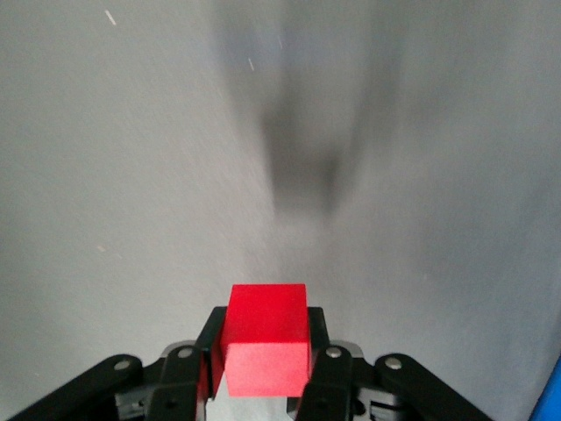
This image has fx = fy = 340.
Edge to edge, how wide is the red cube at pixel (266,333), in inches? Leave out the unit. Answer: 1.3
